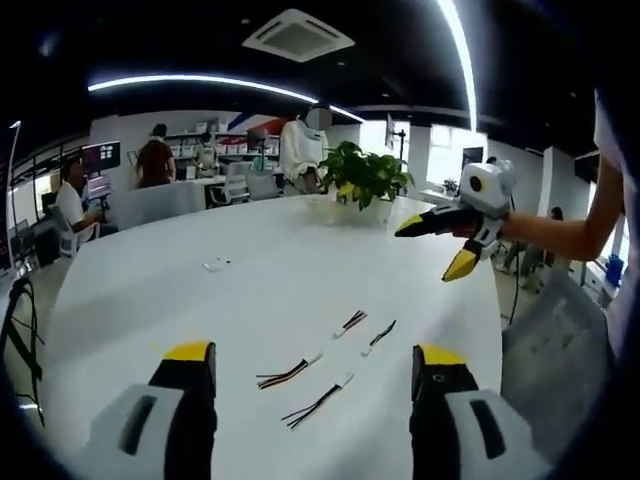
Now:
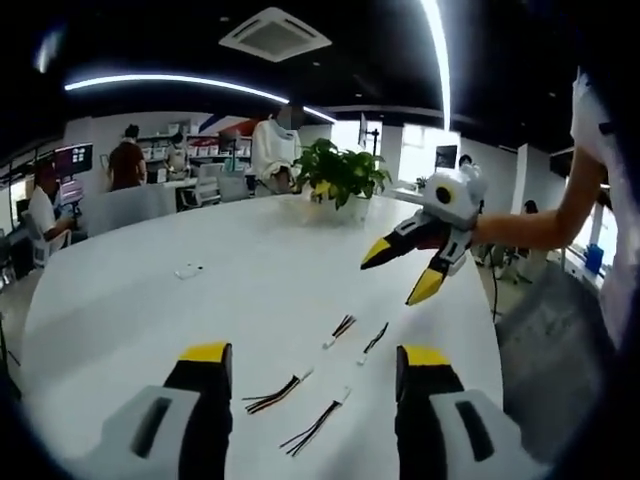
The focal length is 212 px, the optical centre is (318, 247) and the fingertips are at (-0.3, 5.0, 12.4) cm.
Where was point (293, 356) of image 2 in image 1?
[304, 342]
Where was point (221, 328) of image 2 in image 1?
[242, 316]
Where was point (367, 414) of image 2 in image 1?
[365, 400]
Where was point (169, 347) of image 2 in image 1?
[190, 332]
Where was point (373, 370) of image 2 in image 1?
[376, 361]
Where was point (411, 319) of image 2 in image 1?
[419, 319]
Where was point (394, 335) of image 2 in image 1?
[401, 332]
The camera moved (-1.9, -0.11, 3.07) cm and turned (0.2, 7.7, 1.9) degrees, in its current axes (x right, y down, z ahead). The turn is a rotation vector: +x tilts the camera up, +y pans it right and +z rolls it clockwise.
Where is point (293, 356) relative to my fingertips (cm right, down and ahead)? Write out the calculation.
Same point in image 1: (304, 342)
Lens distortion: too large to triangulate
Depth ≈ 24.5 cm
Right of the camera ≈ -3.3 cm
Down from the camera ≈ 14.0 cm
Offset = (right, down, depth) - fingertips = (-3.3, 14.0, 24.5) - (-0.3, 5.0, 12.4) = (-3.0, 9.0, 12.1) cm
If I closed now, would that point be between the fingertips? no
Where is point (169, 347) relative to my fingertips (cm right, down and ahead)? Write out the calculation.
Same point in image 1: (190, 332)
Lens distortion: too large to triangulate
Depth ≈ 21.3 cm
Right of the camera ≈ -20.6 cm
Down from the camera ≈ 13.9 cm
Offset = (right, down, depth) - fingertips = (-20.6, 13.9, 21.3) - (-0.3, 5.0, 12.4) = (-20.3, 8.9, 8.9) cm
If I closed now, would that point be between the fingertips? no
